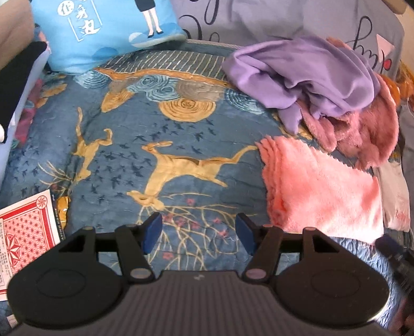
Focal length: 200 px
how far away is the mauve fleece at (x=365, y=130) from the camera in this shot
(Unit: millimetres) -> 342 mm
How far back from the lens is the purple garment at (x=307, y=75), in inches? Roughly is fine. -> 11 in
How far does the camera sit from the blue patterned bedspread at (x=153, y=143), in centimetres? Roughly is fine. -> 27 cm
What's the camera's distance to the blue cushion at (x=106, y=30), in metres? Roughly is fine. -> 0.28 m
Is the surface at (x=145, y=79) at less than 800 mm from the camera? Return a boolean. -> True
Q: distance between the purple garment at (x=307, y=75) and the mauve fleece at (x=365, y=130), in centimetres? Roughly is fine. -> 22 cm
